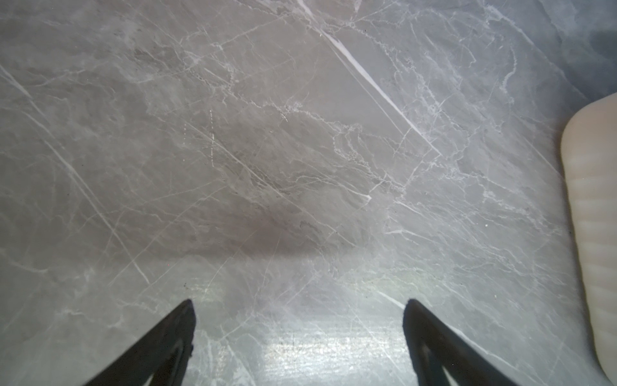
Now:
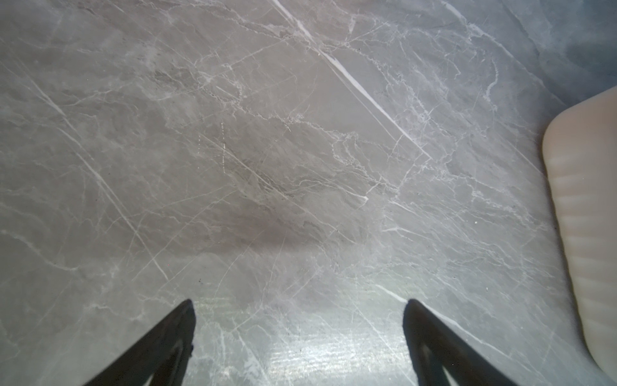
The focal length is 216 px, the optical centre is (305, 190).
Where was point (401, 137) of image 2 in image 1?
[409, 131]
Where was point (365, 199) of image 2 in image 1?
[368, 198]
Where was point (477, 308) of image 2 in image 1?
[484, 317]
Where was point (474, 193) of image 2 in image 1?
[486, 193]
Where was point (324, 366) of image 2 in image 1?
[320, 378]
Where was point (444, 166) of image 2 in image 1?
[454, 163]
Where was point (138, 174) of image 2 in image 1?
[115, 166]
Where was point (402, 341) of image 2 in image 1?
[403, 351]
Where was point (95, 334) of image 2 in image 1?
[68, 343]
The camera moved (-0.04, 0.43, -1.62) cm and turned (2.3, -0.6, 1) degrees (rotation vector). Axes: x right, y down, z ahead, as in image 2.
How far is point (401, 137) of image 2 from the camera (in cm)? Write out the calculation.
In image 1: (409, 131)
Lens distortion: small
Corrected for the turn = (409, 131) rotated by (-2.3, 0.6, -1) degrees = (410, 138)
Disparity in x = 410 - 401 = 9 px, too small to triangulate
Depth ≈ 18.9 cm
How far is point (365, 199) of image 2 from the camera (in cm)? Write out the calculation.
In image 1: (368, 198)
Lens distortion: small
Corrected for the turn = (368, 198) rotated by (-2.3, 0.6, -1) degrees = (371, 206)
Disparity in y = 206 - 199 = 7 px, too small to triangulate
Depth ≈ 17.8 cm
